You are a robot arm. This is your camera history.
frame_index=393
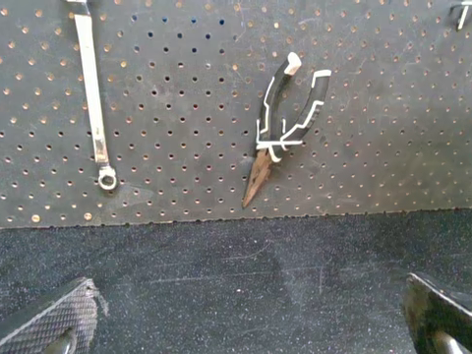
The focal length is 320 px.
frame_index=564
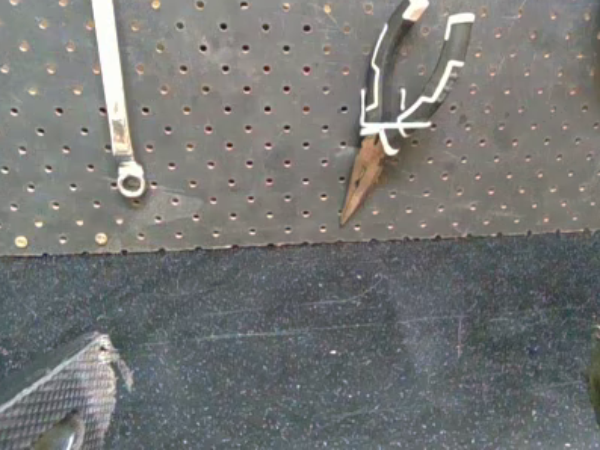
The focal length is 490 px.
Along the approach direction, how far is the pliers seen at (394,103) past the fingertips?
26 cm
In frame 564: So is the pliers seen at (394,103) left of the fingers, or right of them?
Right
